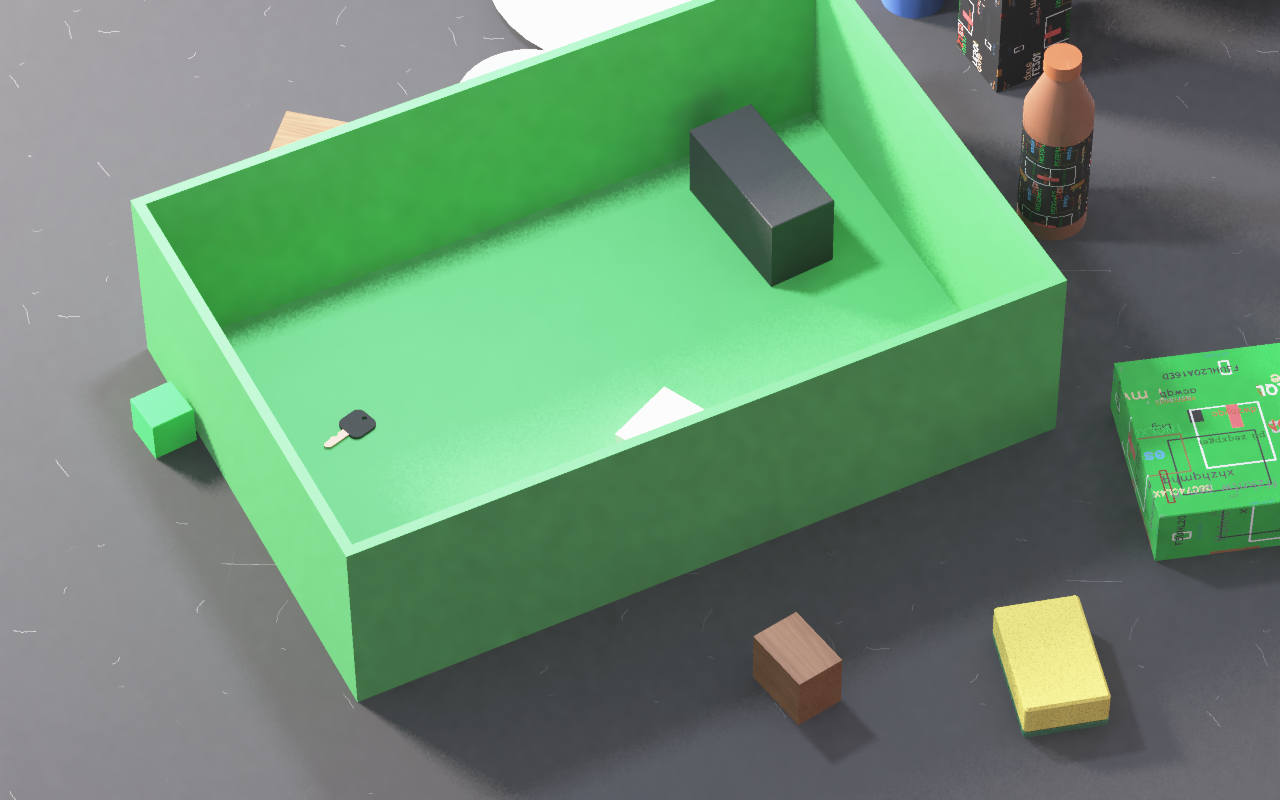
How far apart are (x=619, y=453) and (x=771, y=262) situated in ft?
1.199

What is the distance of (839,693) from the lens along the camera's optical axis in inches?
154.24

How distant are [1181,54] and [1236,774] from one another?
2.472ft

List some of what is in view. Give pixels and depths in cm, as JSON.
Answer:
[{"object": "box", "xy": [761, 195], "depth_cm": 417.1}, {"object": "key", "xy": [352, 427], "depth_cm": 410.1}]

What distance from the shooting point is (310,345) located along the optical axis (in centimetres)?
416.2

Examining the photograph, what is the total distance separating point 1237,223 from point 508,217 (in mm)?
590

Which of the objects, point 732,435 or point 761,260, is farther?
point 761,260

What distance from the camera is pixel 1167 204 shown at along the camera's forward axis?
426.1 centimetres

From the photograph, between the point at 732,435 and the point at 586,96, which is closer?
the point at 732,435

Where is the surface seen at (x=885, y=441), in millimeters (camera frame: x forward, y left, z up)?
(4010, -188, -32)

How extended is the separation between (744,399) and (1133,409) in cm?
33.7

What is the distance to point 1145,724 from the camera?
12.823 ft

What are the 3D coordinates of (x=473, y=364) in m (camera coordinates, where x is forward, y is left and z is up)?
(4.148, 0.132, 0.028)

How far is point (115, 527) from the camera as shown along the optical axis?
404.3cm

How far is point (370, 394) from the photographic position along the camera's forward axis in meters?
4.128

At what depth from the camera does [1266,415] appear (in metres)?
4.040

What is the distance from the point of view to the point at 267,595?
13.113 feet

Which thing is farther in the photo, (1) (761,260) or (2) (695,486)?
(1) (761,260)
